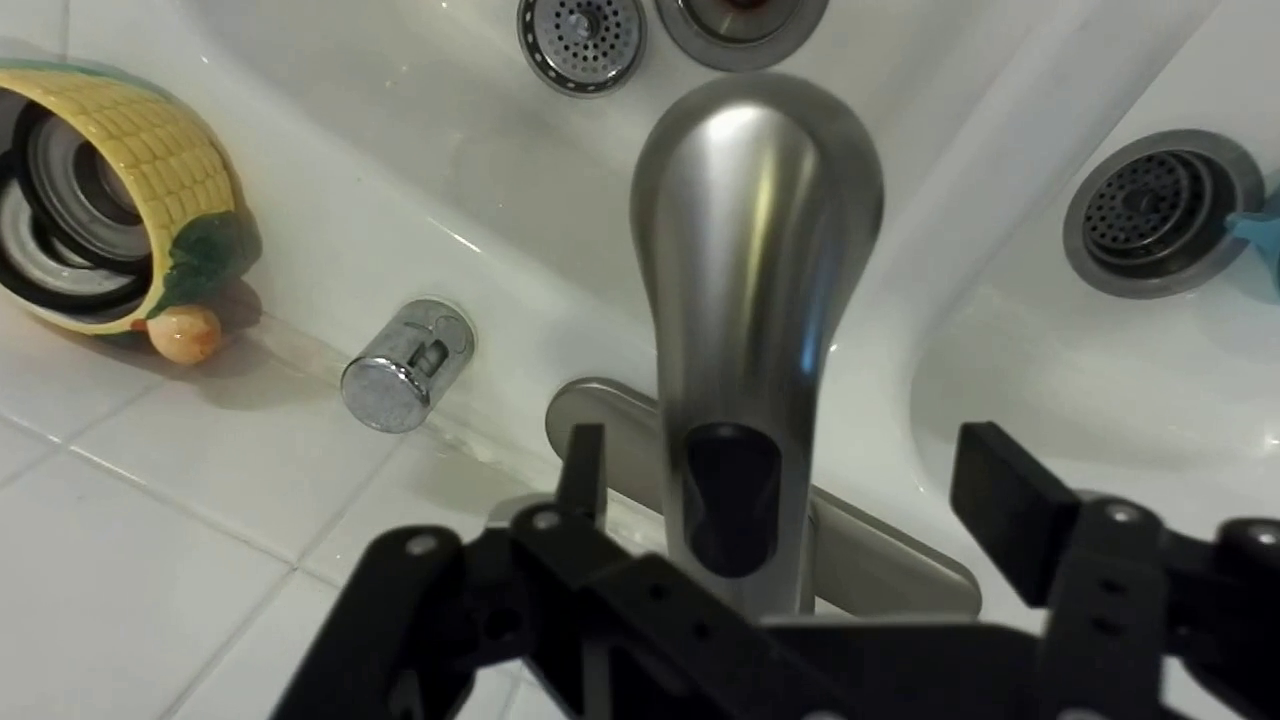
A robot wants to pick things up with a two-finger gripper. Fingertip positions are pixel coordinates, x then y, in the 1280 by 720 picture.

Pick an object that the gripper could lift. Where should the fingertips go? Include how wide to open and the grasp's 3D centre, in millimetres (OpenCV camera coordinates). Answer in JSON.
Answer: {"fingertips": [[356, 323], [461, 407]], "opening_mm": 62, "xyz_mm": [-112, 1, 350]}

